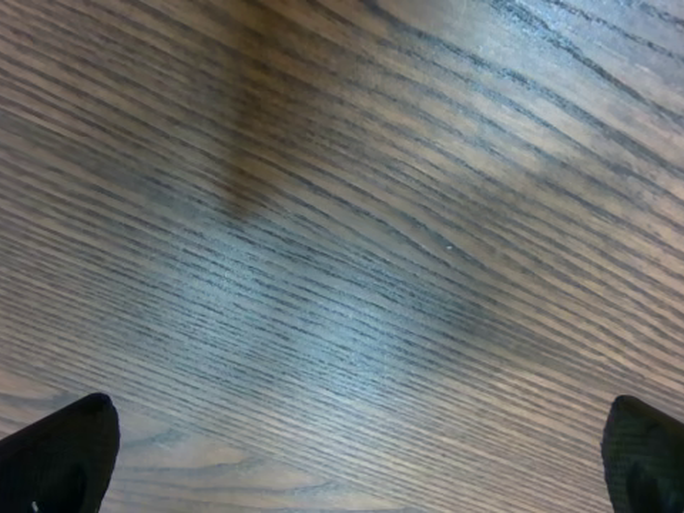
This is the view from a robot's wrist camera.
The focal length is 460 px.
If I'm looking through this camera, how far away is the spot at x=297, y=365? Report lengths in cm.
Around 14.9 centimeters
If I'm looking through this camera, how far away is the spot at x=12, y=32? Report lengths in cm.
Around 10.8 centimeters
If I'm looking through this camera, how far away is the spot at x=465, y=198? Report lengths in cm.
Around 11.9 centimeters
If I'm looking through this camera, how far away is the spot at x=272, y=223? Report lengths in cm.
Around 12.6 centimeters
